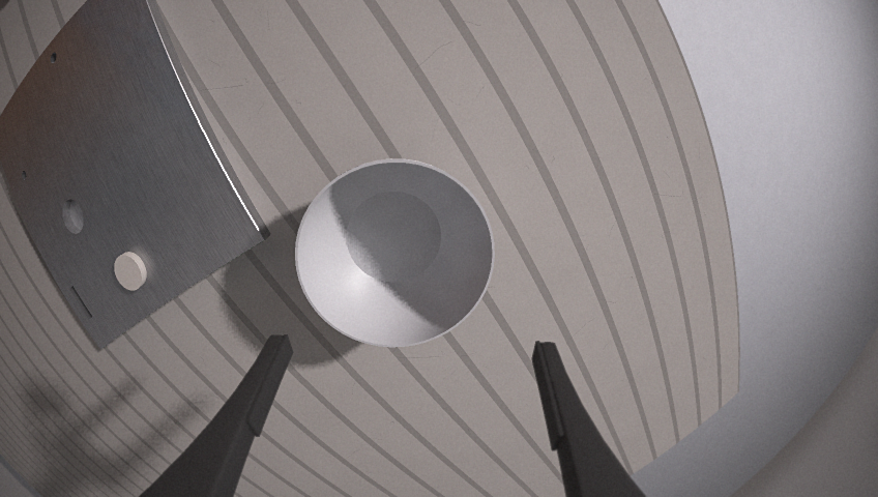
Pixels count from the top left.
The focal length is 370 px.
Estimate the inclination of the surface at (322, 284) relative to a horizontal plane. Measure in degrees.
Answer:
66
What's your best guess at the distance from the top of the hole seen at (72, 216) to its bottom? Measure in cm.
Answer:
0.9
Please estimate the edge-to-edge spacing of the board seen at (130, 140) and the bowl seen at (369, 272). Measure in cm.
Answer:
3.2
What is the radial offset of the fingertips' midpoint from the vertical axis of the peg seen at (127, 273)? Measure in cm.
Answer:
18.1
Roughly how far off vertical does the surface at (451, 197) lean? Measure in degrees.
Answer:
35
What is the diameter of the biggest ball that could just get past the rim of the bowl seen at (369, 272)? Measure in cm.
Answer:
9.6
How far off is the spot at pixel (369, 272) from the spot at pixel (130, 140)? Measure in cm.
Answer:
17.3
